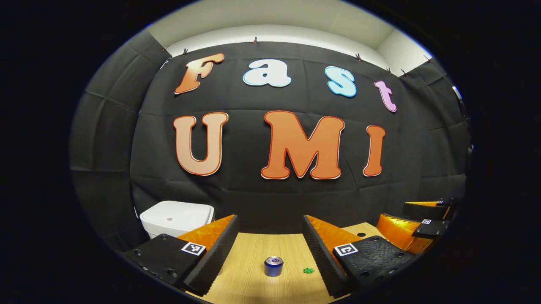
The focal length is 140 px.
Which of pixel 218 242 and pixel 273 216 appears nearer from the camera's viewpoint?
pixel 218 242

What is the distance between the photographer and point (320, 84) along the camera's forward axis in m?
0.568

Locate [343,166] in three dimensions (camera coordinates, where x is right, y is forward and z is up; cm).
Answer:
(34.6, 57.3, -6.5)

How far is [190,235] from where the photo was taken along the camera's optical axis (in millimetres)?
86

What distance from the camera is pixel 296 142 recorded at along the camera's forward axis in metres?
0.555

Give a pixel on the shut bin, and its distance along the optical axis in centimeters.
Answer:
(176,217), 28.0 centimeters

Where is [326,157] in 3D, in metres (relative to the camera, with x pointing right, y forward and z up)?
(0.243, 0.561, -0.016)

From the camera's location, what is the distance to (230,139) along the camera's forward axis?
564 millimetres

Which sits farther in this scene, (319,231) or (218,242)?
(319,231)

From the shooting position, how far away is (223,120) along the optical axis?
21.83 inches

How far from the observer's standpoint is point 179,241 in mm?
67

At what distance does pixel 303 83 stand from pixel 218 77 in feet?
1.491

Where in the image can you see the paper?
(308,270)

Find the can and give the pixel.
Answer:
(273, 266)

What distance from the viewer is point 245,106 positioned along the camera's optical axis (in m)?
0.565

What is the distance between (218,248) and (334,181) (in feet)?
1.997

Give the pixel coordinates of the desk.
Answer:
[250,274]

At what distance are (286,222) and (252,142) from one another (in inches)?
18.72

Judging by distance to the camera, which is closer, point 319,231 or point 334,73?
point 319,231

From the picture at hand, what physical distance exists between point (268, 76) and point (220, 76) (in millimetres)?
267

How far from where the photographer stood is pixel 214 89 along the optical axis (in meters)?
0.586
